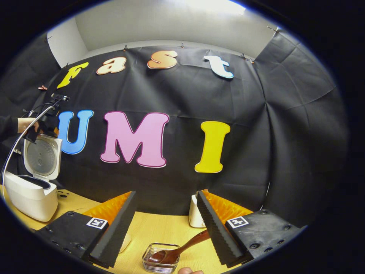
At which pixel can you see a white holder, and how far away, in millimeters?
(195, 216), 433 millimeters

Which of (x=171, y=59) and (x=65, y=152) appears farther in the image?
(x=171, y=59)

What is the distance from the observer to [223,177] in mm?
617

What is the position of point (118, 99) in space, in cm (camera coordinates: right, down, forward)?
(-35.6, -24.8, 59.0)

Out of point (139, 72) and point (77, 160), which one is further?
point (139, 72)

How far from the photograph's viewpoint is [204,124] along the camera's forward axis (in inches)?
24.35

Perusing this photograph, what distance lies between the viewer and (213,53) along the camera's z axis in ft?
2.421

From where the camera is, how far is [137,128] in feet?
1.924

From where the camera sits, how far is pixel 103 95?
1.868ft

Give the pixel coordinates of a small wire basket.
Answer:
[160,259]

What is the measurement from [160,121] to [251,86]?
2.352 ft

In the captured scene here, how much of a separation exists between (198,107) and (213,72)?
33.7 cm

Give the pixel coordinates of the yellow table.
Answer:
(155,228)

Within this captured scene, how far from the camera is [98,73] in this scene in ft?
1.893

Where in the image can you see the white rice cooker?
[30, 192]

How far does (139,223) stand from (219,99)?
88.8cm

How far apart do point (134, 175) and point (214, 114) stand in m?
0.568

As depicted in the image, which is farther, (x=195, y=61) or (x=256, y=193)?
(x=195, y=61)

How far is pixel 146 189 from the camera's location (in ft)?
1.907

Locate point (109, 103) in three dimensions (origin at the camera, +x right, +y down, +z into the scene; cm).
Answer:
(-40.9, -22.5, 57.6)

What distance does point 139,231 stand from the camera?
0.359m

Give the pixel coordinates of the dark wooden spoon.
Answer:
(176, 253)
